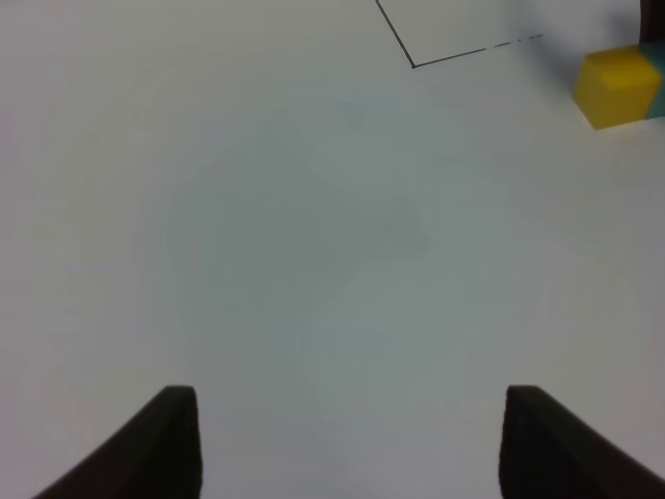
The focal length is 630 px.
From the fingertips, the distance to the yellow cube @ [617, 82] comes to 0.42 meters.
